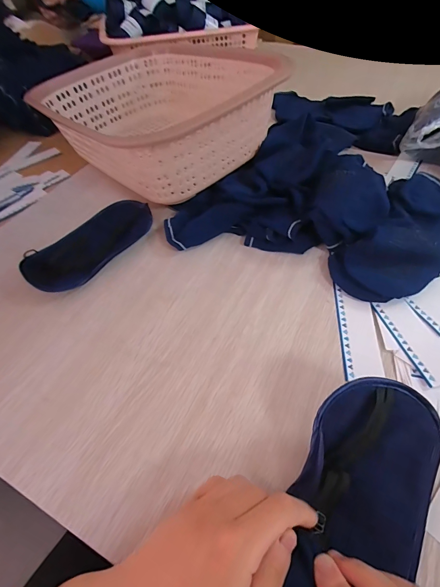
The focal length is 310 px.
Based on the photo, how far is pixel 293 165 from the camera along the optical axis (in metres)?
0.405

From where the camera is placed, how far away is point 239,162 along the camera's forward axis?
1.444ft

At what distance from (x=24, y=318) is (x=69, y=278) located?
6.8 cm

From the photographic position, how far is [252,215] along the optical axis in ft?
1.270

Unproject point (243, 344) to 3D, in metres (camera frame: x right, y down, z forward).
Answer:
(0.023, 0.052, 0.312)

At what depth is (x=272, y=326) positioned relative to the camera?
32.4 cm

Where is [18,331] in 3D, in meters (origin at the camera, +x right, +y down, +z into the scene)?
(-0.229, 0.043, 0.353)

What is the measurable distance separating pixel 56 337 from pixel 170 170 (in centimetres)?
23.1

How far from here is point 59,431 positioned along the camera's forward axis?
27.8cm

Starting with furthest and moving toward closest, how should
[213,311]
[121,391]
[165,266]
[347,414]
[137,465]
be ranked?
[165,266] → [213,311] → [121,391] → [137,465] → [347,414]

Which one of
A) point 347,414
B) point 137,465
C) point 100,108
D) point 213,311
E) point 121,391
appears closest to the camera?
point 347,414

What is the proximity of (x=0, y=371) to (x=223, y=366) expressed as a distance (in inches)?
9.23

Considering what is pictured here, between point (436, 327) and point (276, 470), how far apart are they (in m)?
0.206

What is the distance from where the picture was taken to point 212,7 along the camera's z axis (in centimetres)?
78.3

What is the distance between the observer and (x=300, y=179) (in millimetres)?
392

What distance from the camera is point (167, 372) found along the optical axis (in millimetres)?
302

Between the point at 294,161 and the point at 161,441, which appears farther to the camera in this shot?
the point at 294,161

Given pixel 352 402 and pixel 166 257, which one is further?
pixel 166 257

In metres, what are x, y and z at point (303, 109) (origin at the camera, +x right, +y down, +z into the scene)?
(0.184, -0.408, 0.686)

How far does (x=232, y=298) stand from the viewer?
13.71 inches

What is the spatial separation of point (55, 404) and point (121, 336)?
0.289 ft

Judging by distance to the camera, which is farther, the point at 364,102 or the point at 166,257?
the point at 364,102

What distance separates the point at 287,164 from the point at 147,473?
380 mm
